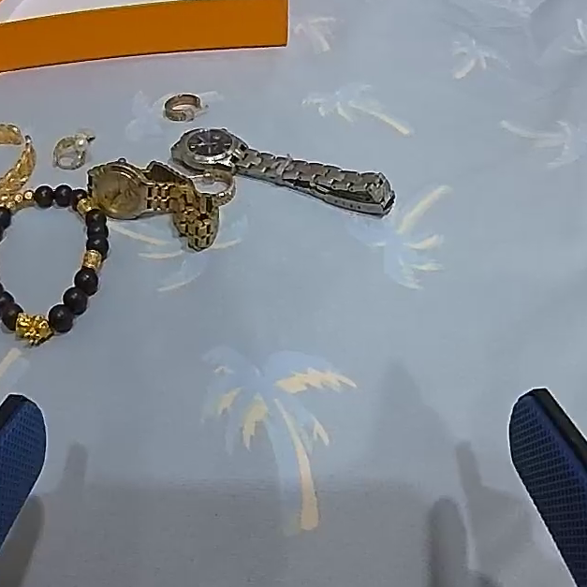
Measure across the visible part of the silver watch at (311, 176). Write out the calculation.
True size ~ 9.1 cm
Edge pixels: (177, 142), (393, 197)
Size in pixels = sqrt((393 - 177)**2 + (197 - 142)**2) = 223 px
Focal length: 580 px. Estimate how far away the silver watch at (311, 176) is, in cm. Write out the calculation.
Depth = focal length * true size / size in pixels = 580 * 9.1 / 223 = 23.7 cm
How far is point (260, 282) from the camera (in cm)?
18.9
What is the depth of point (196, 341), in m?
0.171
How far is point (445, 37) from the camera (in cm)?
32.5
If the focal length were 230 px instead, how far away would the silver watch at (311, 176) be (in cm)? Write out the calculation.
Depth = focal length * true size / size in pixels = 230 * 9.1 / 223 = 9.4 cm
